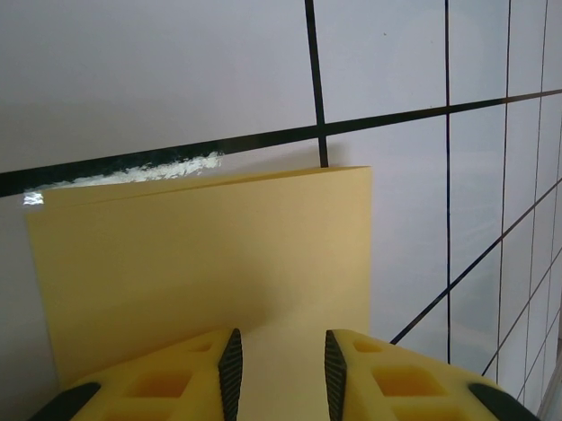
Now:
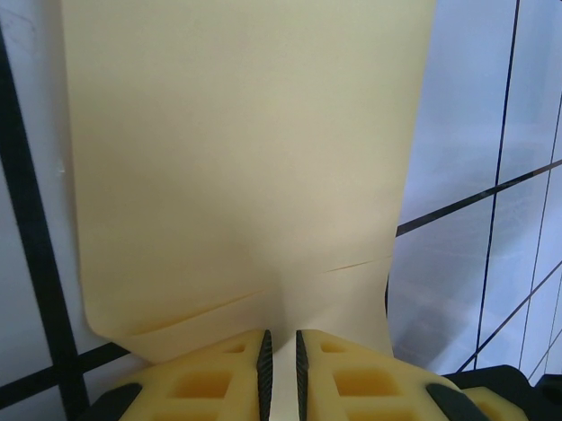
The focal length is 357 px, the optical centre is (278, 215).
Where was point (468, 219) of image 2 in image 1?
[424, 328]
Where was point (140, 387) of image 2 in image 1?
on the gripper
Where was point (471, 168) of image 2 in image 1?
[421, 288]
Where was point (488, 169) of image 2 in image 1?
[438, 278]
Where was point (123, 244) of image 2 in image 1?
out of view
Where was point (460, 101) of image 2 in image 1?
[403, 243]
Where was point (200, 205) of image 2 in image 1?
out of view
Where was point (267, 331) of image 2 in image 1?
on the gripper
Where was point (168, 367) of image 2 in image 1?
on the gripper
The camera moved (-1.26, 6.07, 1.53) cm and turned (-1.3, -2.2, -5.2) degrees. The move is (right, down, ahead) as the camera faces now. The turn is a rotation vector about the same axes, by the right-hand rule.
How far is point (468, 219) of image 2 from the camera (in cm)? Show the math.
Match in image 1: (424, 328)
Lens distortion: small
Corrected for the turn = (424, 328) rotated by (1.3, 2.2, 5.2) degrees = (428, 334)
Parallax in y = 334 - 219 = 115 px
Pixels from centre = 334 - 215 = 119 px
Depth = (focal length * move down - pixels from centre * move ahead) / parallax = (357 * 6.07 - 119 * 1.53) / 115 = (2166.99 - 182.07) / 115 = 1984.92 / 115 = 17.3 cm
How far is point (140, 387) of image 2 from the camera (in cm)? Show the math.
Match in image 1: it moves with the camera, so can't triangulate
Estimated depth ≈ 6.2 cm
